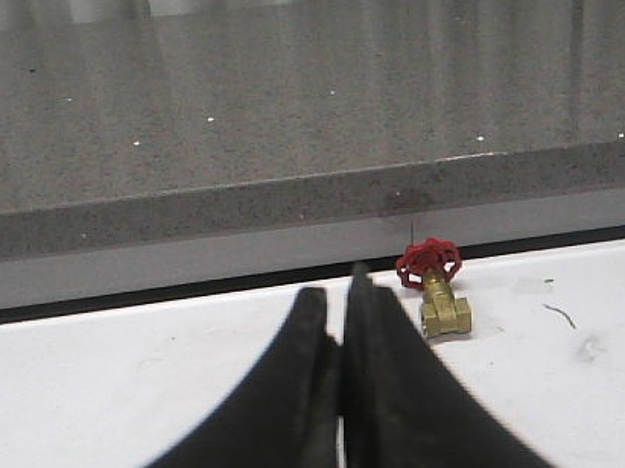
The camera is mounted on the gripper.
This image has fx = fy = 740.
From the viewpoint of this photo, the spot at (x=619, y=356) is 50.3 centimeters away.
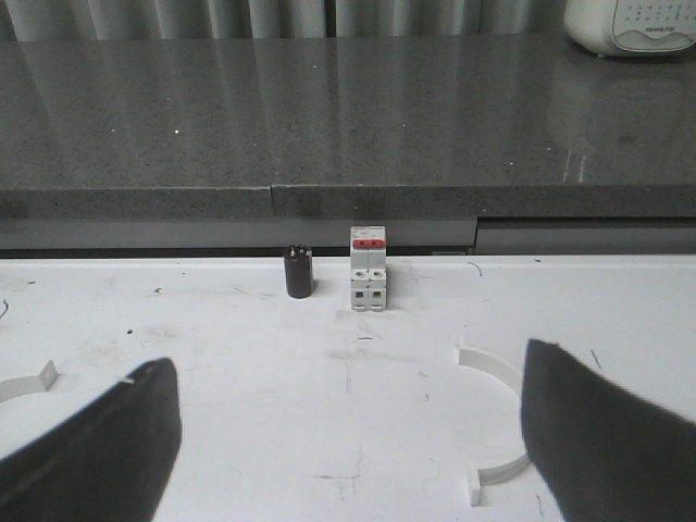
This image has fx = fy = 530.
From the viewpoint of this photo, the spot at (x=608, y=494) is 8.5 centimeters away.
